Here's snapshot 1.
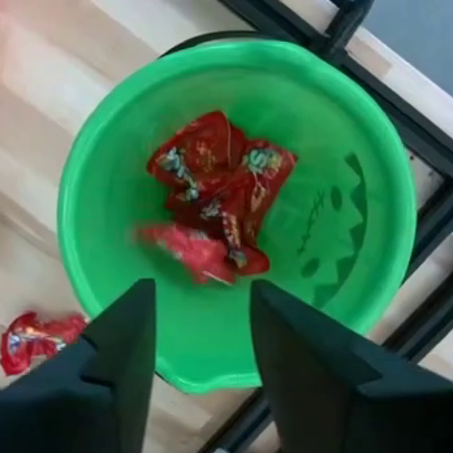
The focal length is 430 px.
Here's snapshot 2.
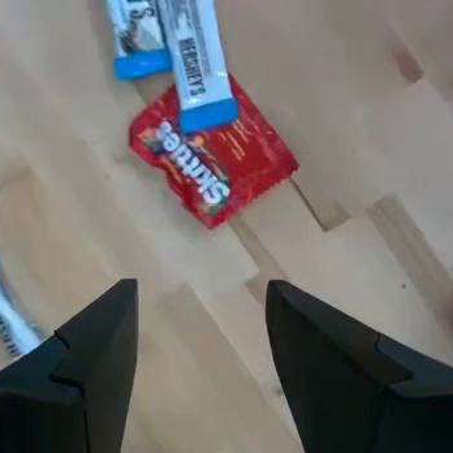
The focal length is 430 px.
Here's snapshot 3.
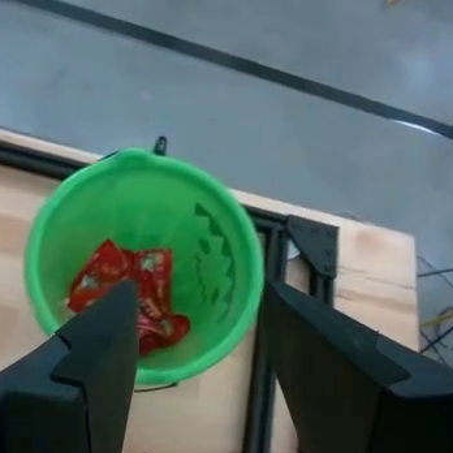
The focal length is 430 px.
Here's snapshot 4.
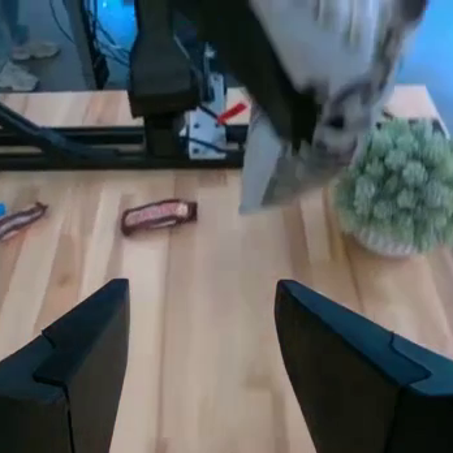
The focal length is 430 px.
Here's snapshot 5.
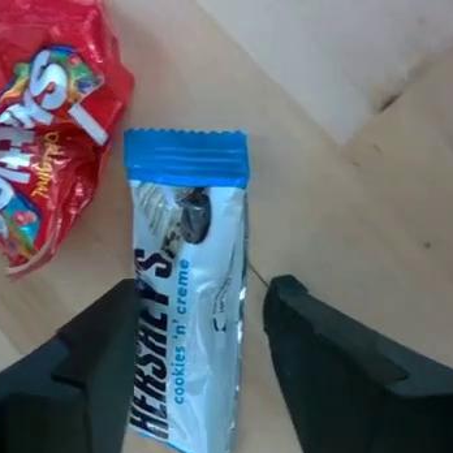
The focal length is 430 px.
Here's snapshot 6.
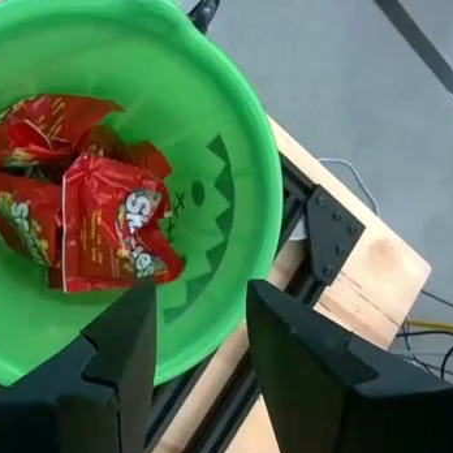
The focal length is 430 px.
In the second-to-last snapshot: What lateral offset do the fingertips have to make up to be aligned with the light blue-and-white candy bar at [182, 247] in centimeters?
left by 0.8 cm
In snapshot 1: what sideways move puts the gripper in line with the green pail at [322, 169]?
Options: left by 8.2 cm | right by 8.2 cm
right by 8.2 cm
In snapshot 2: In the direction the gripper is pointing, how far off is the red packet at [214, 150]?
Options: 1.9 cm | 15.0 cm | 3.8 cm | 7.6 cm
15.0 cm
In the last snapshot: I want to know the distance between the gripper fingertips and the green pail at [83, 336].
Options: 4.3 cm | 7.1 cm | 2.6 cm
4.3 cm
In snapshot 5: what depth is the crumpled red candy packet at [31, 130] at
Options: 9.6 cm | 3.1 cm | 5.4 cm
9.6 cm
